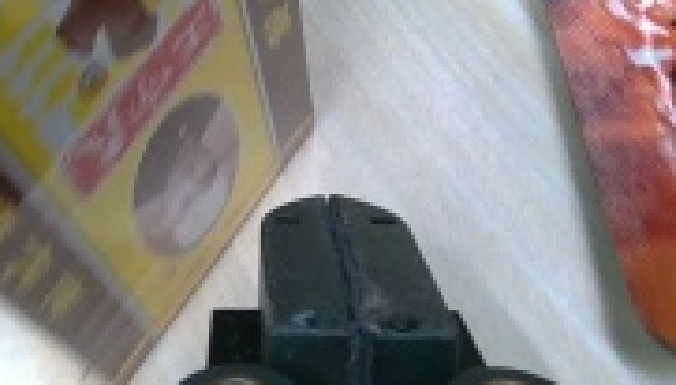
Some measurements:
**Question:** Of point x=397, y=24 and point x=173, y=207, which lies nearer to the camera?
Options: point x=397, y=24 | point x=173, y=207
**Answer:** point x=173, y=207

**Question:** What is the depth value of point x=244, y=24?
Options: 8 inches | 2 inches | 4 inches | 1 inch
**Answer:** 4 inches

**Question:** How far does the camera sit from point x=528, y=222?
Options: 6 inches | 11 inches | 22 inches
**Answer:** 6 inches

